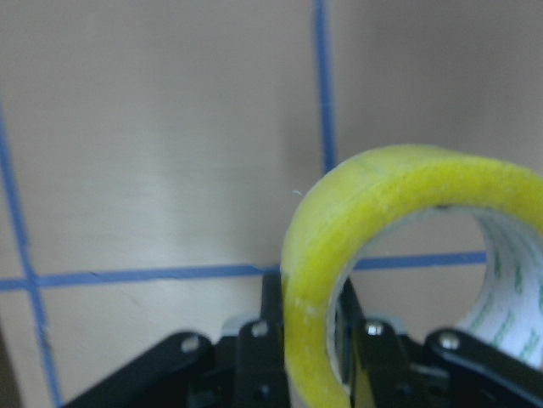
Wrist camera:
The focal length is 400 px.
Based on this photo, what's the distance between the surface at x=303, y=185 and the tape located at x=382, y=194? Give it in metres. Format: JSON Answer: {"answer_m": 0.185}
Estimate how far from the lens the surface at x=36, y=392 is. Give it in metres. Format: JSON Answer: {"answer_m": 0.343}
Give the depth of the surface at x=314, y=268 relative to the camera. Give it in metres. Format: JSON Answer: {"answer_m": 0.133}
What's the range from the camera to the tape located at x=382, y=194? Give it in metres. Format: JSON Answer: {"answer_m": 0.126}
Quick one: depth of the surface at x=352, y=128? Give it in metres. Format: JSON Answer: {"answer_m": 0.301}
